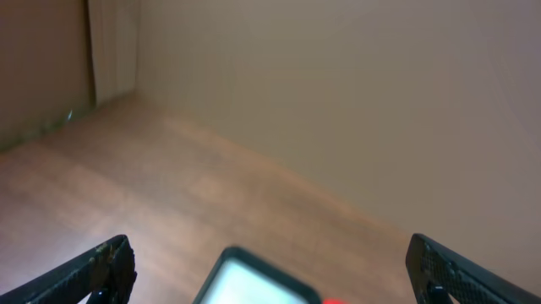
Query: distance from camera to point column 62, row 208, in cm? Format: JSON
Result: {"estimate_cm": 46.1}
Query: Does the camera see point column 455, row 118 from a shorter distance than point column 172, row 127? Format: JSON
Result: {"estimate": true}
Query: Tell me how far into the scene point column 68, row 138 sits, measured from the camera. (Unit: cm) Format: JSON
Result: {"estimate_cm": 57.1}
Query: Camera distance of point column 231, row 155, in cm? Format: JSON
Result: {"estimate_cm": 69.4}
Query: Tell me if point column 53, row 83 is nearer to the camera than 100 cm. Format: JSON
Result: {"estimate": true}
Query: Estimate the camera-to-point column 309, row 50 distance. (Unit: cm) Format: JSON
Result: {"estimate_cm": 53.6}
